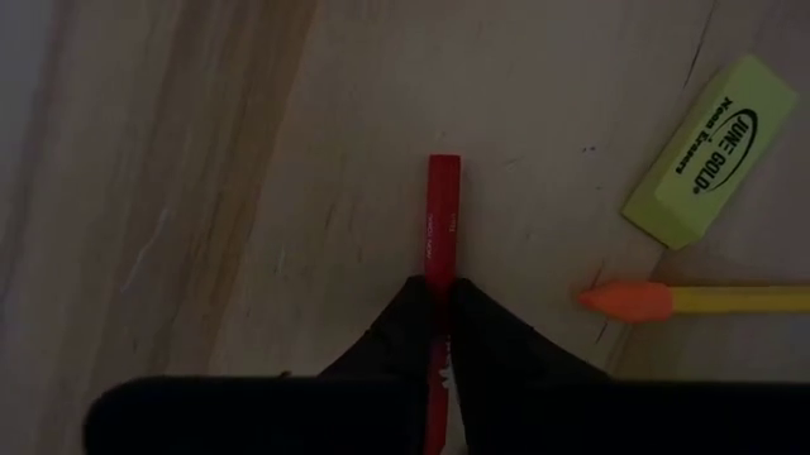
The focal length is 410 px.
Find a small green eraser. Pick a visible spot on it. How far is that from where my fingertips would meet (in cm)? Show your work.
Where the fingertips would meet: pixel (445, 302), depth ≈ 11.0 cm
Small green eraser: pixel (715, 147), depth ≈ 9.7 cm
Forward = object depth − fingertip depth = 9.7 − 11.0 = -1.3 cm
Right of the fingertips ≈ 6.4 cm
Down from the fingertips ≈ -3.9 cm
Total distance = √(forward² + right² + down²) = √((-1.3)² + 6.4² + (-3.9)²) = 7.6 cm
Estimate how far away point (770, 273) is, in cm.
10.8
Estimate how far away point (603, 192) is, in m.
0.099
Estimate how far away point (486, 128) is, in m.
0.093
